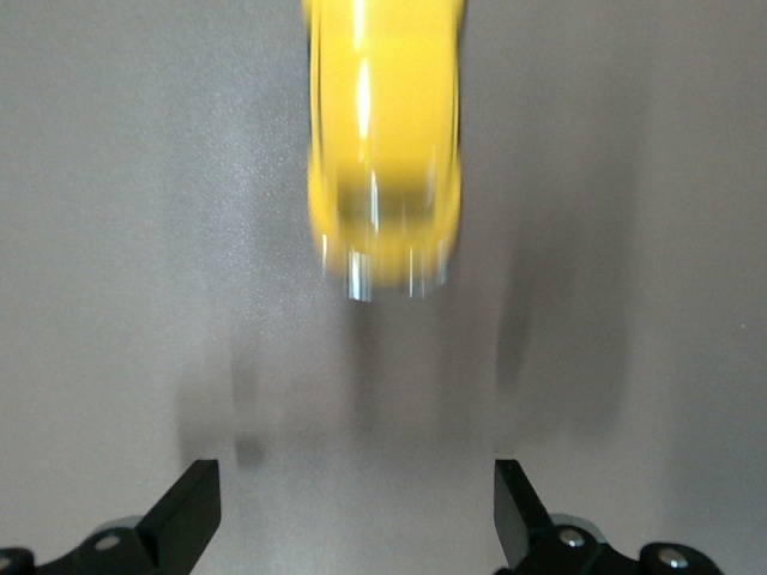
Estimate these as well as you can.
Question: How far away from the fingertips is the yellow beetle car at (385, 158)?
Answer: ~4.2 inches.

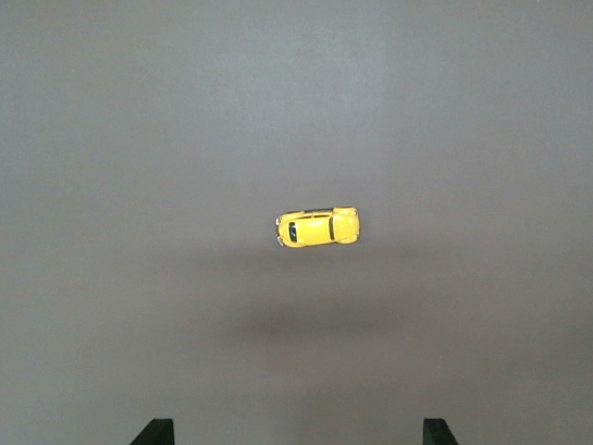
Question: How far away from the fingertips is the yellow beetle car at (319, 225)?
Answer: ~15.3 inches.

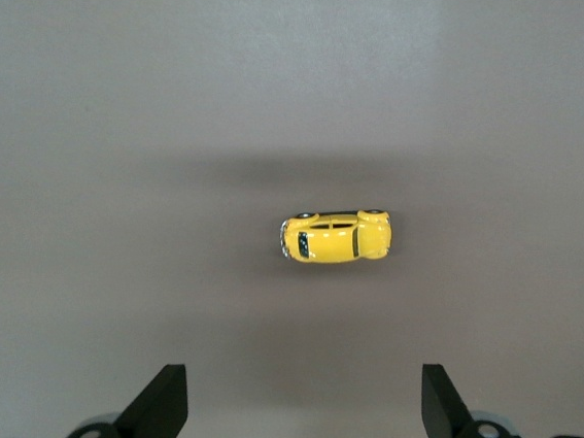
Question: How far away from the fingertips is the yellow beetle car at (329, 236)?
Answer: ~8.5 inches.

